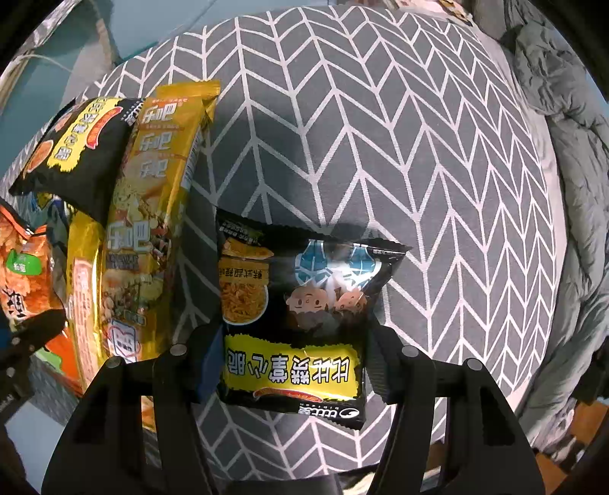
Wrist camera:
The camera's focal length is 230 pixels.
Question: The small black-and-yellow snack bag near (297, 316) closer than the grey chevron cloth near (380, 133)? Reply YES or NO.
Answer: YES

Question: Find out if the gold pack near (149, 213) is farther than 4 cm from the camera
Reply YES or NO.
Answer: YES

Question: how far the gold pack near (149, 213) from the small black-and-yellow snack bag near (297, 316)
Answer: Looks like 8.6 cm.

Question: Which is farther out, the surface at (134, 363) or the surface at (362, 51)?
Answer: It would be the surface at (362, 51).

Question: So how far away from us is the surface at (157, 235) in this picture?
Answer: About 9.9 cm from the camera.

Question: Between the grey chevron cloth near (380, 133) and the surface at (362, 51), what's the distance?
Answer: Somewhere around 6.7 cm.

